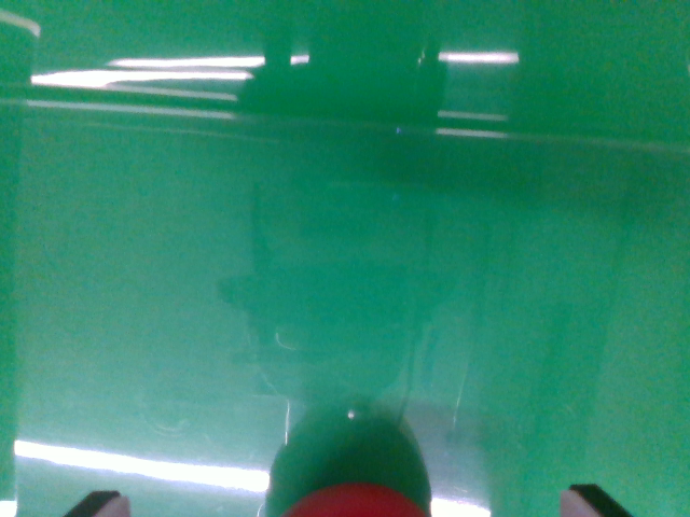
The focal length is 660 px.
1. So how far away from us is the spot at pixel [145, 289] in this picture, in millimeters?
That's 256 millimeters.
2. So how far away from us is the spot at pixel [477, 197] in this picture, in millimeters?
That's 254 millimeters.
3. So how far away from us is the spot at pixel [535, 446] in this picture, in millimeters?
That's 267 millimeters.
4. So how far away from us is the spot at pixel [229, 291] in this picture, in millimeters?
That's 257 millimeters.
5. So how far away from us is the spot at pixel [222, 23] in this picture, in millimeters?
That's 243 millimeters.
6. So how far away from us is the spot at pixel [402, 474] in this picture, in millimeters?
That's 267 millimeters.
